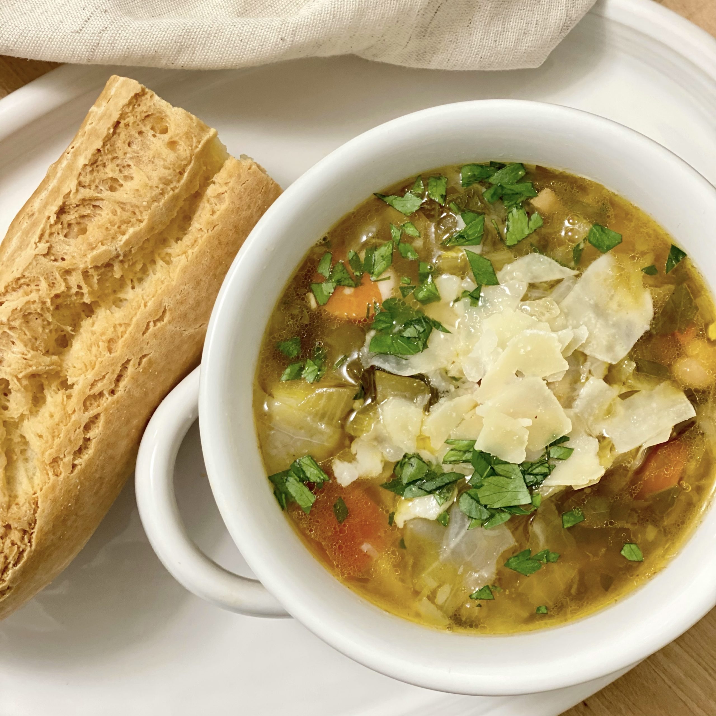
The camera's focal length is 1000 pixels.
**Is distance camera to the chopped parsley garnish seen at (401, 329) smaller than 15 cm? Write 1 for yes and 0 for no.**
0

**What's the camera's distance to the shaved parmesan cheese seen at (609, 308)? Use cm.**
23.9 cm

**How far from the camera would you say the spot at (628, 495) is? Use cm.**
24.6 cm

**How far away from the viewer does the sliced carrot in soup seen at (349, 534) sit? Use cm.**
24.9 cm

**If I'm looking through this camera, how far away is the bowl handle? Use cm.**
24.3 cm

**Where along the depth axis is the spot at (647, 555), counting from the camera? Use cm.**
24.7 cm

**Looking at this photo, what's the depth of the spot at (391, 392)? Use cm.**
24.4 cm

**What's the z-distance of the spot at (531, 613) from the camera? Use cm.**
24.6 cm

